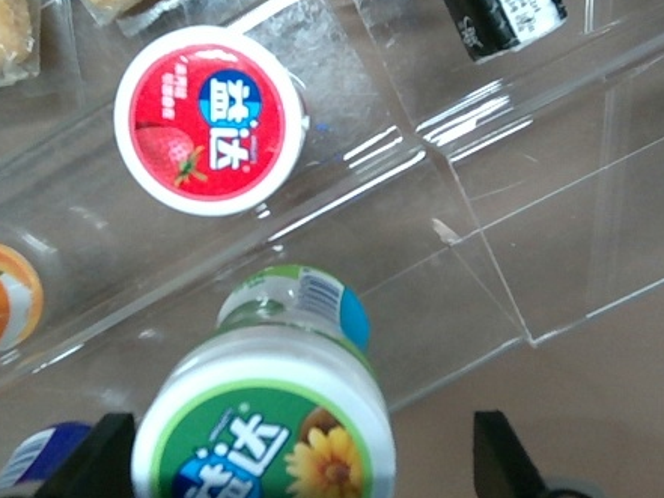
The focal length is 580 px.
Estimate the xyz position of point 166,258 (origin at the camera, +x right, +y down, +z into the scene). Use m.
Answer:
(-0.099, 0.005, 0.349)

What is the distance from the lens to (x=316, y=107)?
32.6 centimetres

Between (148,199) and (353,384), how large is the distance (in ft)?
0.833

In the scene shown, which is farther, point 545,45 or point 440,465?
point 440,465

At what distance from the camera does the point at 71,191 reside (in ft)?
1.121

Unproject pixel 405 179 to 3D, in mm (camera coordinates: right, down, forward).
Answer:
(33, -31, 258)

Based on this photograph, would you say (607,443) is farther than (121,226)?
Yes

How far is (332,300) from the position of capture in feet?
0.556

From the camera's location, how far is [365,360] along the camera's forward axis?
0.137 metres

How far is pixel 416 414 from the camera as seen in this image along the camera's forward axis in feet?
1.219

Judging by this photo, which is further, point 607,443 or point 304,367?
point 607,443

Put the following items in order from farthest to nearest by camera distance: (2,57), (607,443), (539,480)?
(607,443)
(2,57)
(539,480)

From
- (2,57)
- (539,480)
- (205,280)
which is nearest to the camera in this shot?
(539,480)

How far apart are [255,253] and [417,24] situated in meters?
0.167

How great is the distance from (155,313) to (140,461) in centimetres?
10.8

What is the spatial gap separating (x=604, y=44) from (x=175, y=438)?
0.314 m

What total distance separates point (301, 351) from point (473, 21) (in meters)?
0.142

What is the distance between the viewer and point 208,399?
0.387 feet

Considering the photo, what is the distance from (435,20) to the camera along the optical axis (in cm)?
31.5

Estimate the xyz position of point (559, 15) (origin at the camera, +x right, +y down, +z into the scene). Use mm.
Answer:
(75, -77, 185)

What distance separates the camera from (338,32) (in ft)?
1.039

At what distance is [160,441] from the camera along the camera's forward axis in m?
0.120
